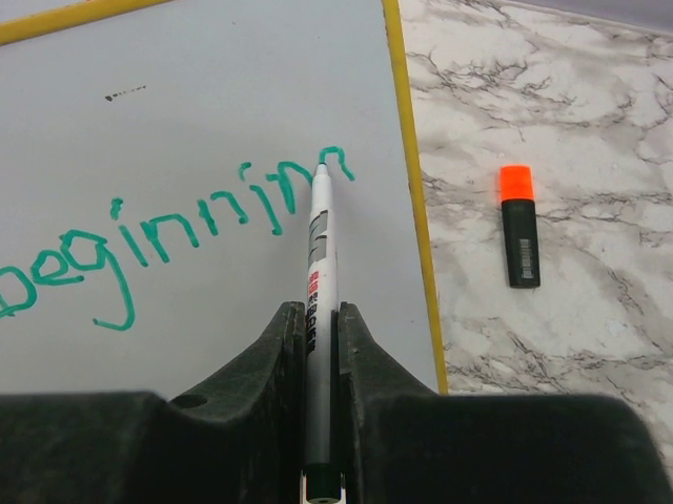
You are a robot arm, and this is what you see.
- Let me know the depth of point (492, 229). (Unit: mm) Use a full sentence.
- The distance from the camera to point (492, 229) is 385 mm.
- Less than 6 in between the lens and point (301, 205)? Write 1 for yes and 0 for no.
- 0
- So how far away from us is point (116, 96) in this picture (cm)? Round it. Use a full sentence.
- The distance between the lens and point (116, 96) is 16 cm.
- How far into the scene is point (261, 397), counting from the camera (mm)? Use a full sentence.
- Relative to the camera, point (261, 397) sits at a depth of 73 mm.
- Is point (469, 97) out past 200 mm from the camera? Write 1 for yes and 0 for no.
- 1
